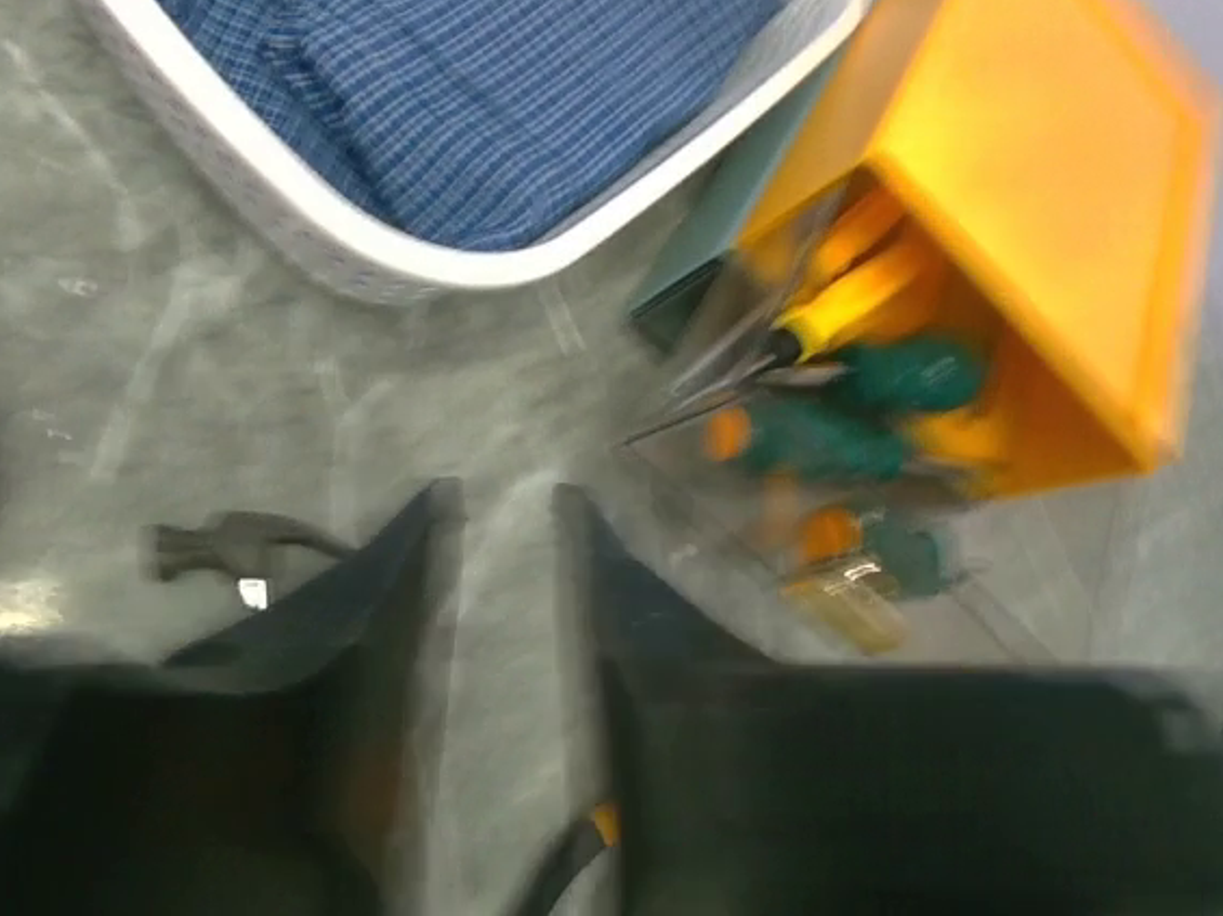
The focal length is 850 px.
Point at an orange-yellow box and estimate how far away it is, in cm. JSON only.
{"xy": [1035, 124], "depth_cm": 33.2}
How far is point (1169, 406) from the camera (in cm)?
31.4
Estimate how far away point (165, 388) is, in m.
0.288
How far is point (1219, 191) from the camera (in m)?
0.674
